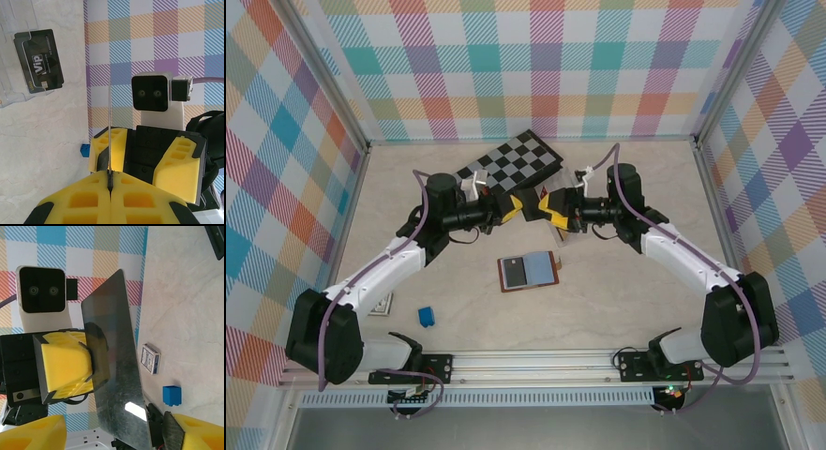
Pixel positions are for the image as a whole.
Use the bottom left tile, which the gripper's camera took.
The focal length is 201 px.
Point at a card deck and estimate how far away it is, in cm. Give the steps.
Position in the image: (150, 358)
Edges: (148, 371), (151, 347)
Size in pixels = sqrt((151 - 148)^2 + (371 - 347)^2) = 24 px
Actual size: about 7.3 cm
Distance from the camera = focal length * actual size / size in pixels = 201 * 7.3 / 24 = 61.1 cm
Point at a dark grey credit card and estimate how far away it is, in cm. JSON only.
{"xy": [115, 378], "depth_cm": 10.5}
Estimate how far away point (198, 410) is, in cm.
40.9
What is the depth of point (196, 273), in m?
0.40
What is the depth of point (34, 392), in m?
0.19
